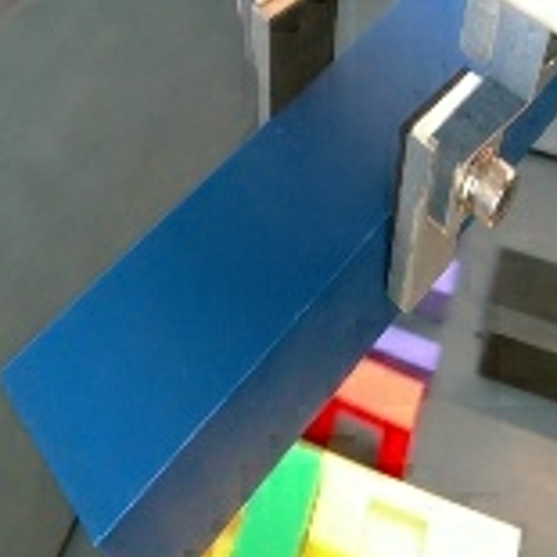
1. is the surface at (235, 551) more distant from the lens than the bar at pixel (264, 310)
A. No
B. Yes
B
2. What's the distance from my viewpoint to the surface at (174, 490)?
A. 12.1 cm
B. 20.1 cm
A
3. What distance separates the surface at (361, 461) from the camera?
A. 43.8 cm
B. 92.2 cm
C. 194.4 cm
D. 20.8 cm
A
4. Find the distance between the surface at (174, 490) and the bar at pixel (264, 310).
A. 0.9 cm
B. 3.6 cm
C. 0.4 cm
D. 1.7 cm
B
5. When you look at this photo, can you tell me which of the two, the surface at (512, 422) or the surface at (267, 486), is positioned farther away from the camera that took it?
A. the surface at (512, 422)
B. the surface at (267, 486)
A
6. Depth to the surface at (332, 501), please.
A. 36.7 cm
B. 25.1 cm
A
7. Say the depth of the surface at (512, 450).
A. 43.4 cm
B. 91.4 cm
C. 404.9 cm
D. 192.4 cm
A
